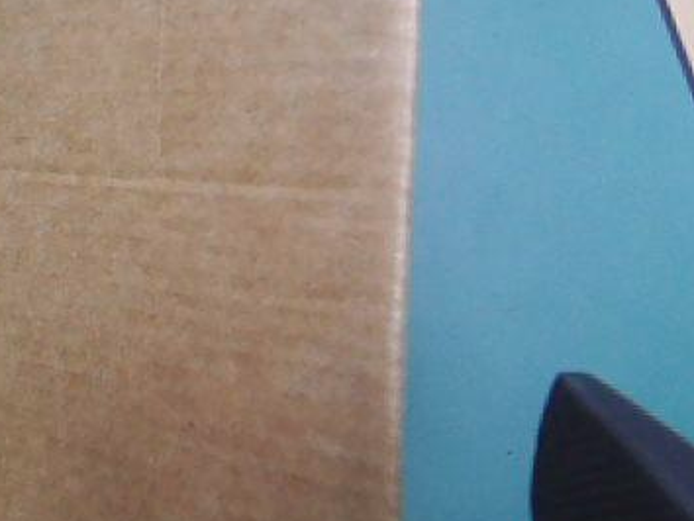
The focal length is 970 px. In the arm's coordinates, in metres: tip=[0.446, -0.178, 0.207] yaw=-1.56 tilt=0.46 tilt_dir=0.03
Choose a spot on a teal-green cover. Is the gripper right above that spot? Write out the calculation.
Teal-green cover: at (581, 237)
Where the gripper would land: (231, 356)
Offset right in the picture ≈ 0.092 m
Offset up in the picture ≈ 0.033 m
Picture right, in the arm's axes = (cos(yaw), sin(yaw)) = (cos(-1.56), sin(-1.56)) = (0.011, -1.000)
Picture up, in the arm's axes = (-sin(yaw), cos(yaw)) = (1.000, 0.011)
Move = offset right × picture right + offset up × picture up = 0.092 × (0.011, -1.000) + 0.033 × (1.000, 0.011) = (0.034, -0.092) m
Target = tip + move = (0.446, -0.178) + (0.034, -0.092) = (0.480, -0.270) m
Distance to move = √(0.034² + (-0.092)²) = 0.098 m
Lined up (within 0.02 m)? 0.098 ≥ 0.02, so no
